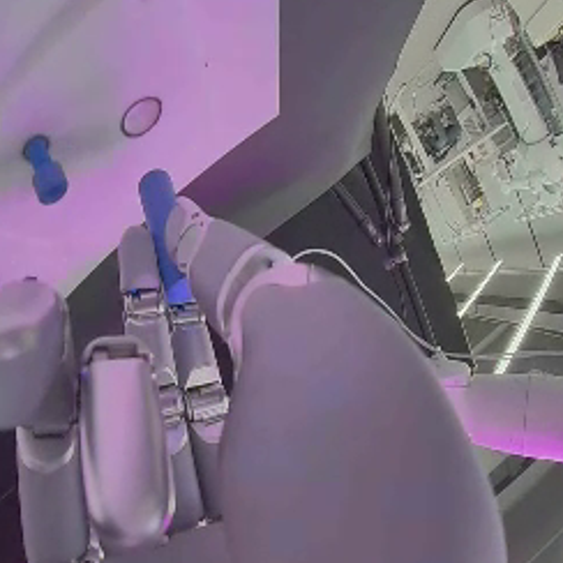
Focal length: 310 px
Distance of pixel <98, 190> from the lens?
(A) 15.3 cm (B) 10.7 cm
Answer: (A)
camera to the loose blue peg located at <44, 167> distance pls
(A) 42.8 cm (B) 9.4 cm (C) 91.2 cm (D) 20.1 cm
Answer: (B)
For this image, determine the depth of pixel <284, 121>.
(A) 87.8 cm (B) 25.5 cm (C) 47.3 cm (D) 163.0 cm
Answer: (B)
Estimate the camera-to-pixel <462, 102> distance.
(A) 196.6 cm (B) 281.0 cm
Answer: (B)
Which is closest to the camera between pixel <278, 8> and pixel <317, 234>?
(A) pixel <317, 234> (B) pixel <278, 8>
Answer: (B)
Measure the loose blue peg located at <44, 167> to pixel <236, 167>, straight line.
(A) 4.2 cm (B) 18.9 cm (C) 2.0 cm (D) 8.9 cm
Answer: (B)
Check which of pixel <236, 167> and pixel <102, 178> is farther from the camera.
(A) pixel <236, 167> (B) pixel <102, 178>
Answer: (A)
